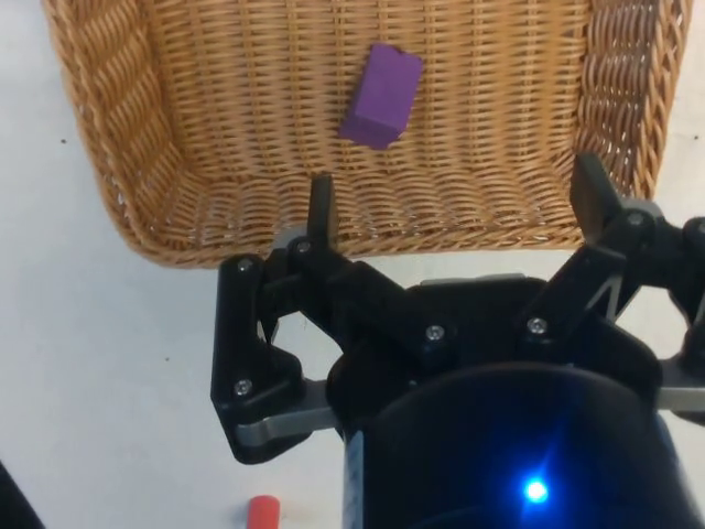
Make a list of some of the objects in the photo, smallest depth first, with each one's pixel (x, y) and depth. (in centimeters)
1. purple block: [379, 112]; 36.4 cm
2. brown wicker basket: [205, 125]; 39.3 cm

